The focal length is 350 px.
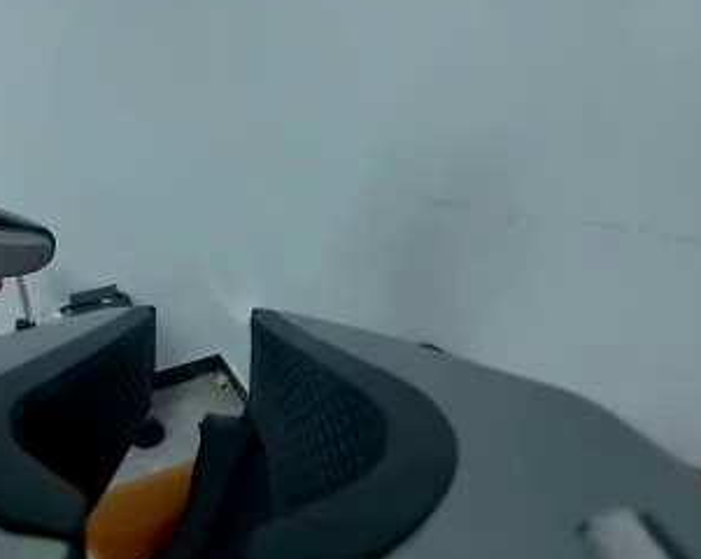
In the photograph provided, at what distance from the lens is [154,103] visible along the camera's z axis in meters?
1.000

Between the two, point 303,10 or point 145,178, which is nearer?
point 303,10

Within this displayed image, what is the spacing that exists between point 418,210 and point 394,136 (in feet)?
0.493

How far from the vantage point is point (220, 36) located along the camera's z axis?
0.931m

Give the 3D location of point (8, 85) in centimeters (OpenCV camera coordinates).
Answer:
(-107.1, -56.0, 63.9)

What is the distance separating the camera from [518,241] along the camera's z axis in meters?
0.589

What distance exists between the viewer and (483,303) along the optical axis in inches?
26.71

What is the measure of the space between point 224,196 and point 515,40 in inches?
41.29

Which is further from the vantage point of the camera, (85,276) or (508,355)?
(85,276)

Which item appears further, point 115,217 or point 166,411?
point 166,411

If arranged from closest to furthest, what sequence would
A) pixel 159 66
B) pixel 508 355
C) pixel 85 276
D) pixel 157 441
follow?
pixel 508 355
pixel 159 66
pixel 85 276
pixel 157 441

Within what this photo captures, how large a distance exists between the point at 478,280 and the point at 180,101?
3.647 ft

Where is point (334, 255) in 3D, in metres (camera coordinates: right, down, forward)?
(-0.040, -0.061, 0.945)

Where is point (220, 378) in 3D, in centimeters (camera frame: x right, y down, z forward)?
(-56.6, 48.4, 162.4)

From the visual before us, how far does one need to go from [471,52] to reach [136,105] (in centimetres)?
107.6

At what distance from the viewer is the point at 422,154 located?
65.1 cm

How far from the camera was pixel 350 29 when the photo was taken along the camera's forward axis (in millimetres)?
630

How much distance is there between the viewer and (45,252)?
177 millimetres

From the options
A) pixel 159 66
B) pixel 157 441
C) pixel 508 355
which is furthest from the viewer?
pixel 157 441

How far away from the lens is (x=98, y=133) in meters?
0.913

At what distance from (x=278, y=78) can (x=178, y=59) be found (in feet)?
1.662

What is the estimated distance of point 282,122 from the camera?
0.897 meters

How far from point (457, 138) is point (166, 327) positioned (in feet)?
4.287
